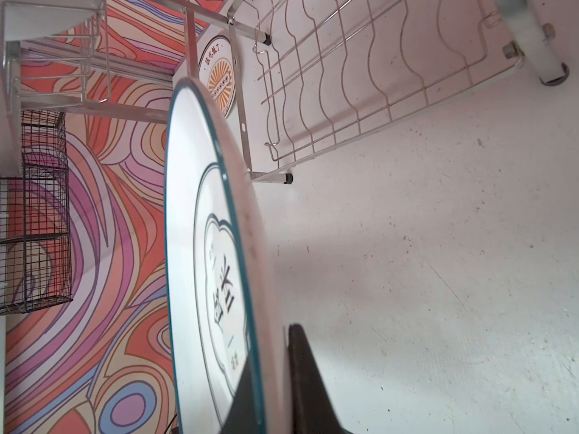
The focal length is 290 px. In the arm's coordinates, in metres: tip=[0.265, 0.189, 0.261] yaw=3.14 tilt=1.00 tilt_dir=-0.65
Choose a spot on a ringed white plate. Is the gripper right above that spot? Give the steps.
Ringed white plate: pixel (225, 320)
Spot straight below the gripper: (492, 250)
Offset right in the image ≈ -0.063 m
Offset up in the image ≈ -0.016 m
Image right, in the arm's axes = (cos(yaw), sin(yaw)) = (cos(3.14), sin(3.14)) = (-1.000, 0.002)
Image up, in the arm's axes = (-sin(yaw), cos(yaw)) = (-0.002, -1.000)
Move = offset right * image right + offset up * image up = -0.063 * (-1.000, 0.002) + (-0.016) * (-0.002, -1.000) = (0.063, 0.016) m
Goal = tip + move = (0.265, 0.189) + (0.063, 0.016) = (0.328, 0.205) m
Length of the move = sqrt(0.063^2 + 0.016^2) = 0.065 m
Lined up (within 0.02 m)? 0.065 >= 0.02, so no
